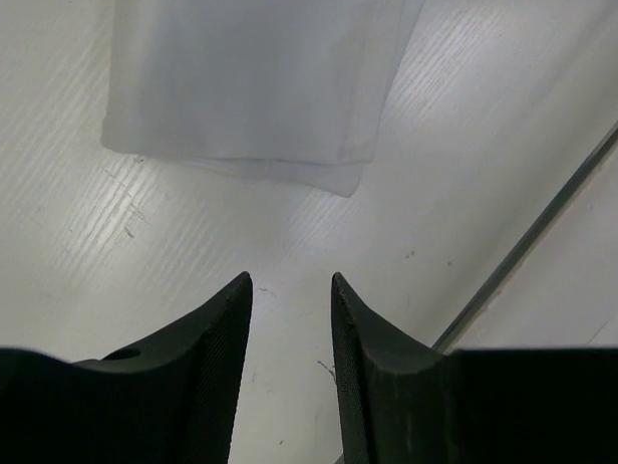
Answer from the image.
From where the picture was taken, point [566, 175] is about 341 millimeters away.
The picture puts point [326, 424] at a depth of 358 millimeters.
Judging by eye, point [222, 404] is 92 millimeters from the camera.
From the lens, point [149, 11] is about 221 millimeters away.
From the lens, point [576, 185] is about 345 millimeters away.
